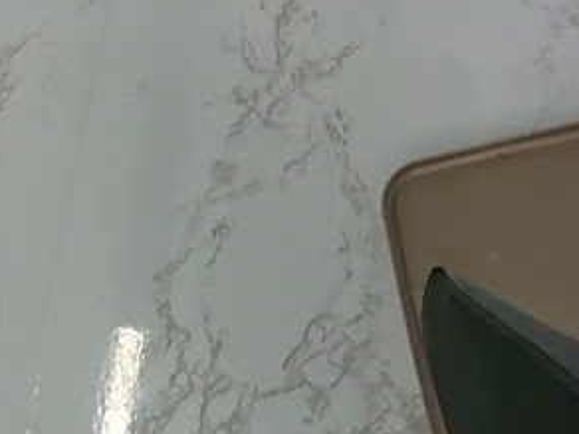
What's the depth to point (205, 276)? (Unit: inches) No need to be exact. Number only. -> 15
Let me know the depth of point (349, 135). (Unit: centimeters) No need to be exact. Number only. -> 39
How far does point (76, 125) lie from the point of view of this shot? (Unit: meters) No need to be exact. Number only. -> 0.41
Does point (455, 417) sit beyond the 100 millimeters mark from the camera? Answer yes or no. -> yes
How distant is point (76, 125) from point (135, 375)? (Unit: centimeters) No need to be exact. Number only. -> 14
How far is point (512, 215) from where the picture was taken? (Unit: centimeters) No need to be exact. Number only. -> 37
